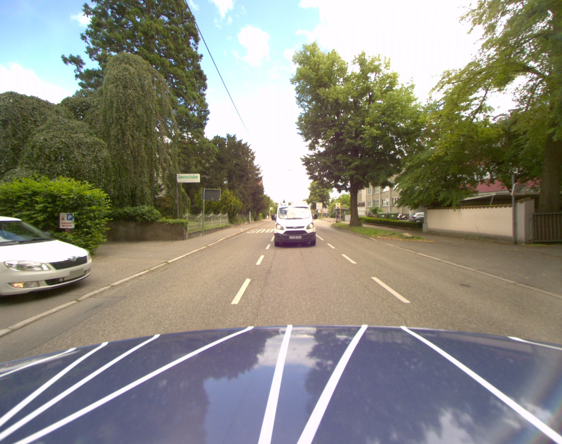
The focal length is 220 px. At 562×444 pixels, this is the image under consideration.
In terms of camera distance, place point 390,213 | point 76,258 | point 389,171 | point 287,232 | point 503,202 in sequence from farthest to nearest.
1. point 390,213
2. point 389,171
3. point 503,202
4. point 287,232
5. point 76,258

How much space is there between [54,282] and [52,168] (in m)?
6.53

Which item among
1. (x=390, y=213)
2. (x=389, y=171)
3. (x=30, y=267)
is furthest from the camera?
(x=390, y=213)

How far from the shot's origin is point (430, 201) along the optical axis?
13.9 metres

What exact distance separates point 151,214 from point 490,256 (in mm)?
15402

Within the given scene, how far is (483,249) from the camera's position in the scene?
8998 millimetres

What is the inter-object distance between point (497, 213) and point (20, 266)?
16.1m

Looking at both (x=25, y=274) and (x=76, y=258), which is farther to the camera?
(x=76, y=258)

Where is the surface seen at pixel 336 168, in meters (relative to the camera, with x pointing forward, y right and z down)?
(19.45, 5.04, -4.78)

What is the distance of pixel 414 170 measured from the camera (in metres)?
15.9

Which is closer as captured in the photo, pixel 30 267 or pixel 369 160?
pixel 30 267

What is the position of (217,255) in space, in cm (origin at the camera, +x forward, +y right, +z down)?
(954, -267, 140)

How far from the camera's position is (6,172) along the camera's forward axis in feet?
27.8

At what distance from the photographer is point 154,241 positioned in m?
12.6

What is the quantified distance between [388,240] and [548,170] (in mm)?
7204

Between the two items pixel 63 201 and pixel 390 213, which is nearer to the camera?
pixel 63 201

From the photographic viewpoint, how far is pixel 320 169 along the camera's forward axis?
1974cm

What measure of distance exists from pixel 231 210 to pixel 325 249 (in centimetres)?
1478

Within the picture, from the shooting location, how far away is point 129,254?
9258 millimetres

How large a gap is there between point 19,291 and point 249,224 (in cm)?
2684

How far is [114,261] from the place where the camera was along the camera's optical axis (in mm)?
7897

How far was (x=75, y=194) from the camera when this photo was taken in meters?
7.45

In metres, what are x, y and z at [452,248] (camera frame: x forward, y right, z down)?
(9.53, 7.62, 1.16)
